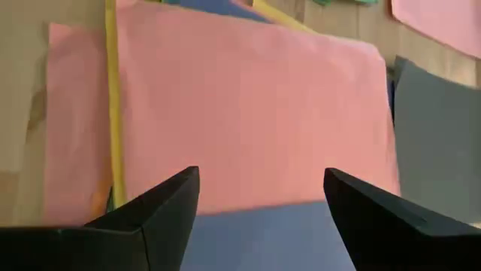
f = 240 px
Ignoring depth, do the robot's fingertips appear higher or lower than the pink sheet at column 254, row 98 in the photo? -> lower
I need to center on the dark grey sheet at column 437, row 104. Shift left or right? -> right
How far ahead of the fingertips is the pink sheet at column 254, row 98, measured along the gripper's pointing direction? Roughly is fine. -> roughly 14 centimeters
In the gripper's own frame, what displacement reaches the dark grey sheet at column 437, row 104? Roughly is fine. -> 29 centimeters right, 3 centimeters down, 27 centimeters forward
